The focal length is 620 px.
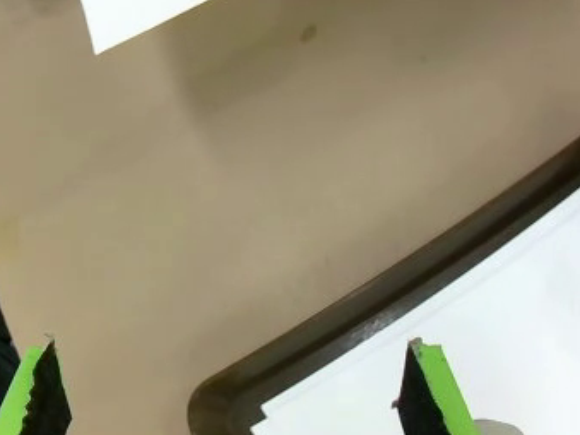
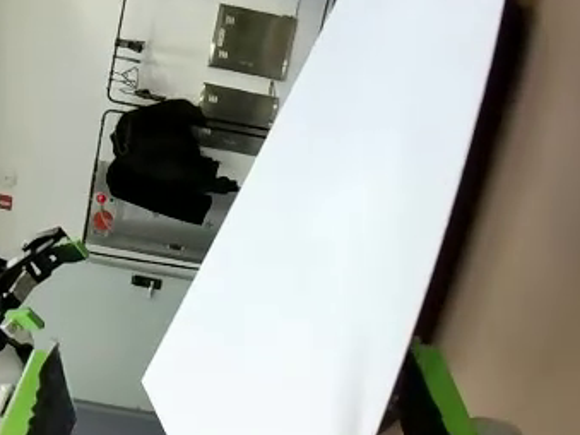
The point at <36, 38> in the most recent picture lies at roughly 385.6cm from the camera.
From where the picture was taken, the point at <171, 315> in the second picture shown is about 466.6cm away.
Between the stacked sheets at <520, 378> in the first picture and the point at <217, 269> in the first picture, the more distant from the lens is the point at <217, 269> in the first picture.
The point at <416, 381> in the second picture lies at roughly 12.7cm from the camera.
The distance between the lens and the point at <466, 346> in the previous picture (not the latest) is 41.8cm.
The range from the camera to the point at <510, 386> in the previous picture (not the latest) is 40.5cm.
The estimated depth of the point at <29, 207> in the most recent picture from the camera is 426.6cm.
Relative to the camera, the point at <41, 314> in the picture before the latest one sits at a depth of 49.7cm.
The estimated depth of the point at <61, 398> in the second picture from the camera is 13.2cm.
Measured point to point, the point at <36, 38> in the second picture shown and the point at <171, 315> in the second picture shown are 229.8cm apart.
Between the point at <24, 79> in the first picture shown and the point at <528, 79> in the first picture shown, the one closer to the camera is the point at <528, 79> in the first picture shown.
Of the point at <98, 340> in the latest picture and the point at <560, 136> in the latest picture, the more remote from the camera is the point at <98, 340> in the latest picture.
